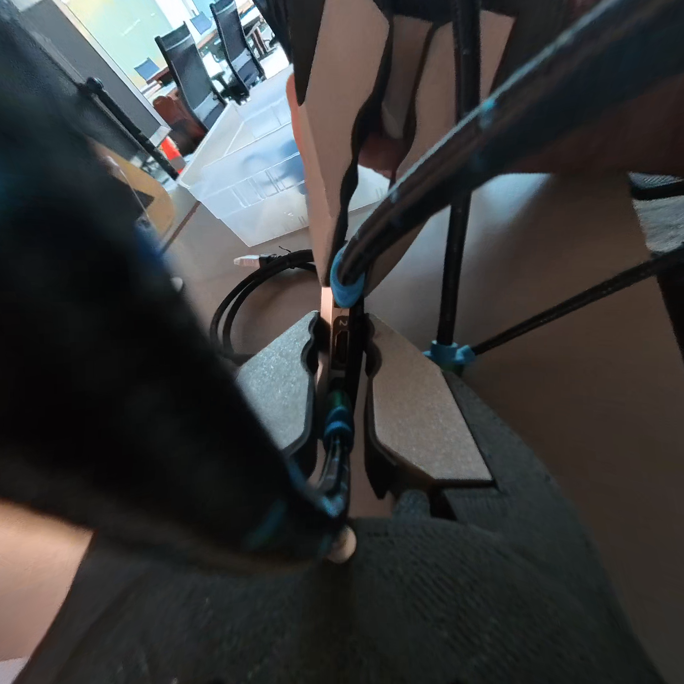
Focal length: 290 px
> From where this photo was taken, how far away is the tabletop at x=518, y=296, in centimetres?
18.8 centimetres.
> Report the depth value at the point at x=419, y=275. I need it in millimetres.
233 millimetres.
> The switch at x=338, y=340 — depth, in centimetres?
11.7 centimetres.
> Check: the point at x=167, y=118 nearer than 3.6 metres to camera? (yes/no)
Yes.
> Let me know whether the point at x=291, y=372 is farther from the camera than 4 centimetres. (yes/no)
Yes.
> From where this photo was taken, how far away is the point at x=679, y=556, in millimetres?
108 millimetres.
